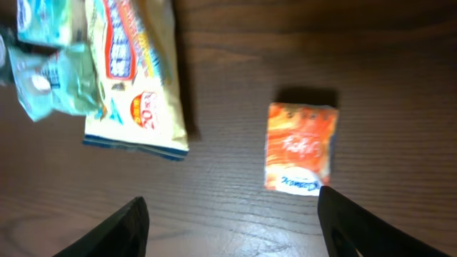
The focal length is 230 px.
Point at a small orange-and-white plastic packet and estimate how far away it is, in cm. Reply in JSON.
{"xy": [302, 124], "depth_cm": 17.6}
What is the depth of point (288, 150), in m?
0.18
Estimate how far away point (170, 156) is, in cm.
21.9
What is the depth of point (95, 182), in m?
0.28
